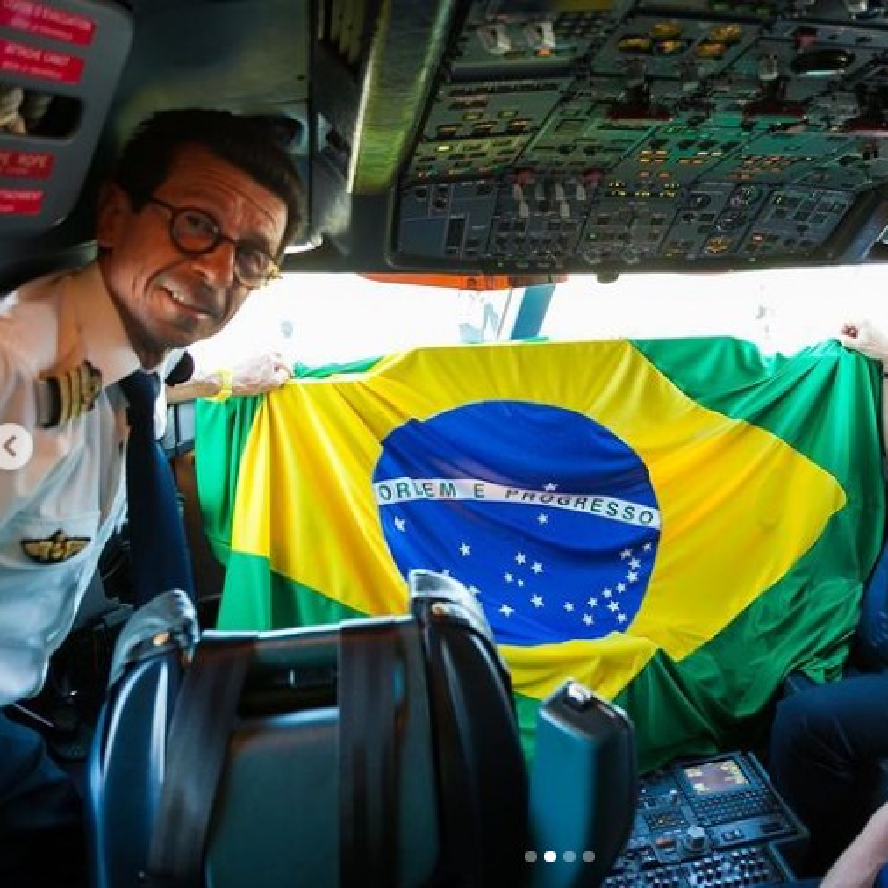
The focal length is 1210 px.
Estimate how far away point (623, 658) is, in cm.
202.7
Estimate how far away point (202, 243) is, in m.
1.365
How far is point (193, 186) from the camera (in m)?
1.373
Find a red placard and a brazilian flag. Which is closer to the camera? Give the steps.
Red placard: at (30, 60), depth ≈ 110.4 cm
Brazilian flag: at (571, 511), depth ≈ 220.1 cm
Compare the depths: 110.4 < 220.1
Answer: red placard
